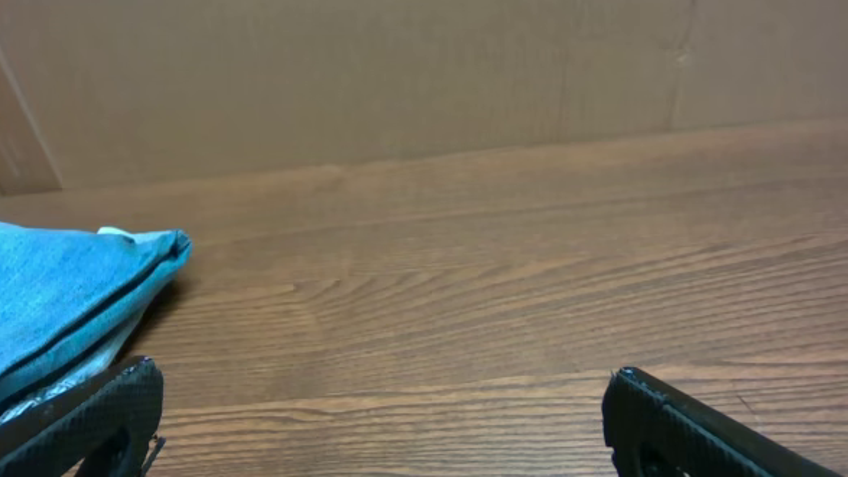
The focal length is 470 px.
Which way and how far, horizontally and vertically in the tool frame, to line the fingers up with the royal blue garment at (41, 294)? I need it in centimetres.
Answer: 24.4 to the left, then 12.0 down
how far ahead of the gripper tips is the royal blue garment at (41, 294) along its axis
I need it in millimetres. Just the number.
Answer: 199
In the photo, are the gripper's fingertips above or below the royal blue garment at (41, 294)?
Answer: below
